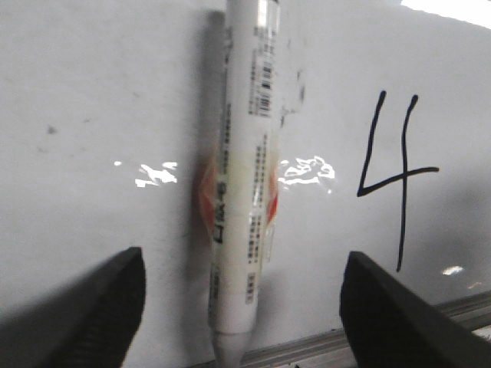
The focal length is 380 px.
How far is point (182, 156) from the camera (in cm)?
12.8
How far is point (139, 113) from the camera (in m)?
0.119
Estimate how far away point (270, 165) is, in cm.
12.4
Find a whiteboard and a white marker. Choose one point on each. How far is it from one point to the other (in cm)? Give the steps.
Whiteboard: at (110, 82), depth ~ 11.4 cm
White marker: at (248, 155), depth ~ 11.3 cm
Offset in the image plane ~ 4.7 cm
Depth offset = 11.4 - 11.3 = 0.1 cm
Distance = sqrt(offset in the image plane**2 + depth offset**2) = sqrt(4.7**2 + 0.1**2) = 4.7 cm
